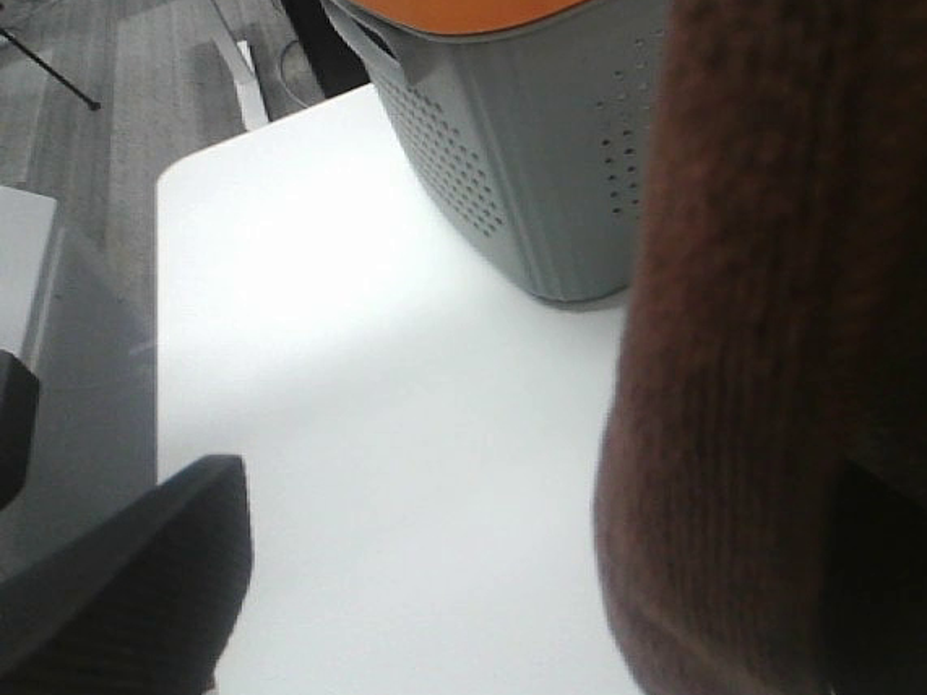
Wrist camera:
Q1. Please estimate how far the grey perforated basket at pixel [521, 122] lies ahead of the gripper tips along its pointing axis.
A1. 16.0 centimeters

